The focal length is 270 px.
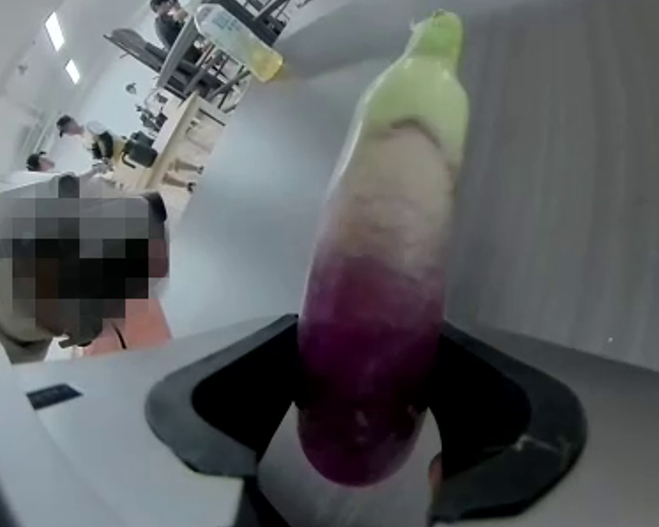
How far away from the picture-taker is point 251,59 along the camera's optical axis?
1.320 ft

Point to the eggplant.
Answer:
(380,278)

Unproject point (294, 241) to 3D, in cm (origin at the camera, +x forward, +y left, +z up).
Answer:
(26.4, 3.5, 2.1)

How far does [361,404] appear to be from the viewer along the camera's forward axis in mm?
86

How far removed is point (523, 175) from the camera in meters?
0.130

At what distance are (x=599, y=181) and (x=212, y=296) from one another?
1.309 feet

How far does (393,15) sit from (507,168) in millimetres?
286

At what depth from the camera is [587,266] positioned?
102mm

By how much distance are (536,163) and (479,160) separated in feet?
0.124

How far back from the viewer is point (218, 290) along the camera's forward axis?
342mm

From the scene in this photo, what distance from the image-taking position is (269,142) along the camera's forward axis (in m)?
0.359

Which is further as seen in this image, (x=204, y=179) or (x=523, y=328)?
(x=204, y=179)

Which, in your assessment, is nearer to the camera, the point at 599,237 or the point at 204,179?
the point at 599,237

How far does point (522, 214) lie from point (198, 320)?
38.2cm

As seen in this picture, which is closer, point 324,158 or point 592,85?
point 592,85

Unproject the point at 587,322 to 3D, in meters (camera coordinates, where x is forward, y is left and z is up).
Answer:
(0.100, -0.124, -0.038)

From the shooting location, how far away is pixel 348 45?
11.46 inches

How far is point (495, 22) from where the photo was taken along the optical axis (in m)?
0.144
